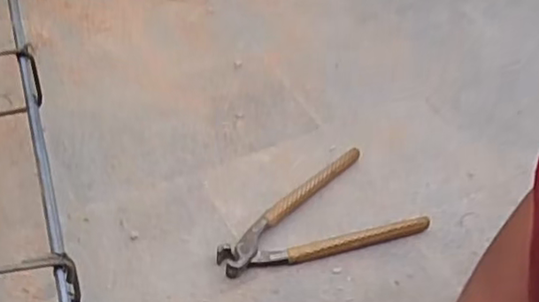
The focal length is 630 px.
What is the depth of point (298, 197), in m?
0.637
